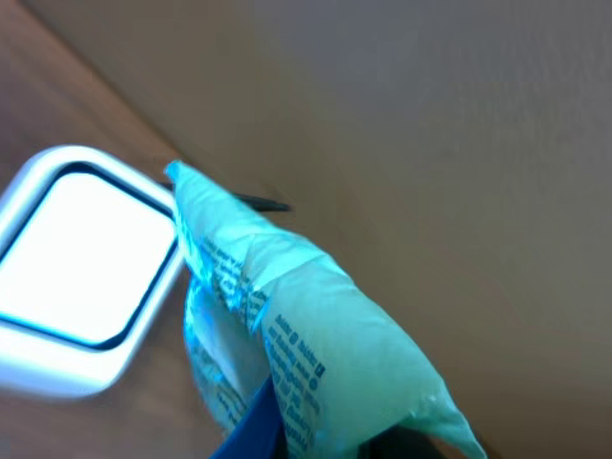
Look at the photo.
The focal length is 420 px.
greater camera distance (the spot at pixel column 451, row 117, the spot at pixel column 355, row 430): The spot at pixel column 451, row 117.
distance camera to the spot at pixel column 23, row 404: 25.2 centimetres.
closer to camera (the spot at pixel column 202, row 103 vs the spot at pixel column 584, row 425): The spot at pixel column 202, row 103.
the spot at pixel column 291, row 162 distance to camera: 31.7 centimetres.
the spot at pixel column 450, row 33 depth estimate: 19.9 centimetres.
